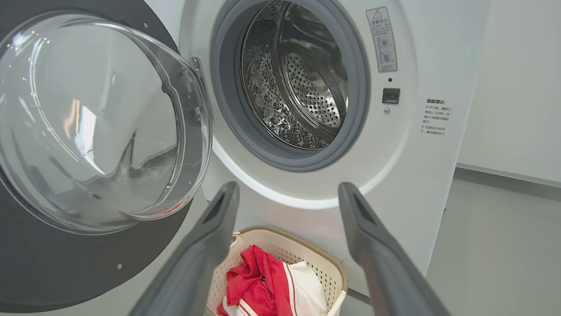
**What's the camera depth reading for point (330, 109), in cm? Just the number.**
48.1

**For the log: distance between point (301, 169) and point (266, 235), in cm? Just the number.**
20.8

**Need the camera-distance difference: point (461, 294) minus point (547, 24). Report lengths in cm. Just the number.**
-8.2

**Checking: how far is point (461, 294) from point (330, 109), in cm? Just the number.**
51.8

